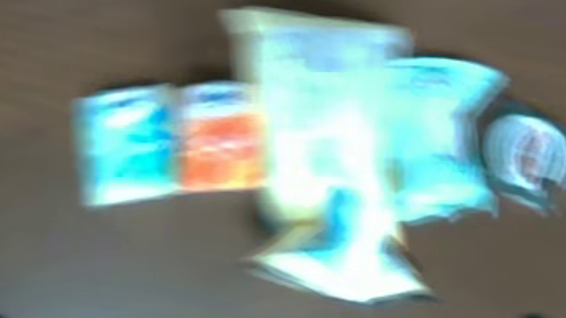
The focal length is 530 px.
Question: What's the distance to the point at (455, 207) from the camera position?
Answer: ~39.1 cm

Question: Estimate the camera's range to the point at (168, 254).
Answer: ~37.0 cm

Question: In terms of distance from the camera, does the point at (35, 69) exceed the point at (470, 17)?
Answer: no

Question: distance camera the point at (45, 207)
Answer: ~35.6 cm

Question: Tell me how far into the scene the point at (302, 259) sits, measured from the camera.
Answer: ~33.2 cm

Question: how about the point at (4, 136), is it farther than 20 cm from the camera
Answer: yes

